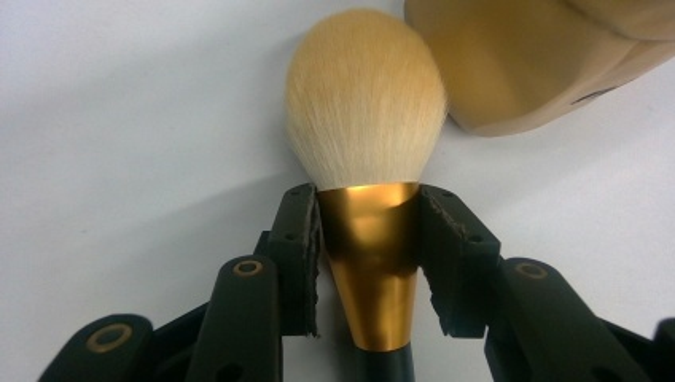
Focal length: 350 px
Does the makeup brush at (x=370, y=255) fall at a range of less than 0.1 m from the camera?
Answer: Yes.
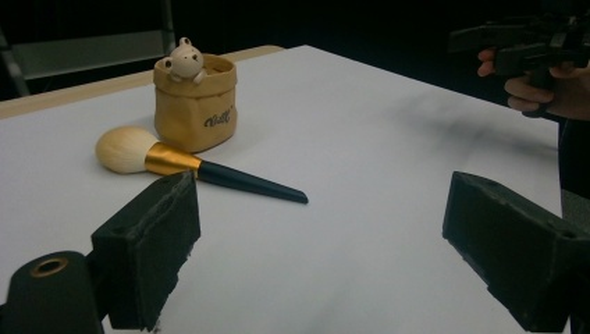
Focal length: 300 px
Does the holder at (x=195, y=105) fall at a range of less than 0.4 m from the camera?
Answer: Yes.
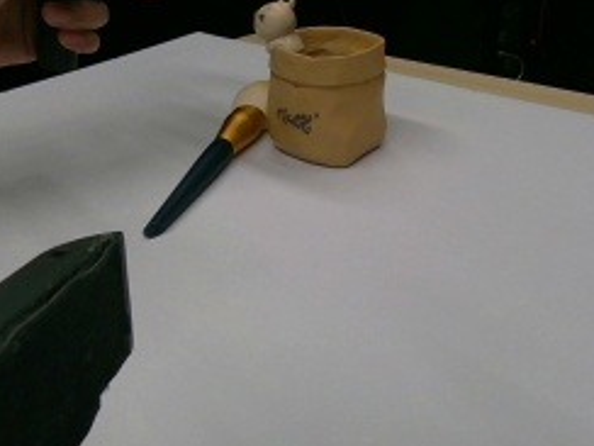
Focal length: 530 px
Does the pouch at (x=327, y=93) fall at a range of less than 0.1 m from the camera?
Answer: No.
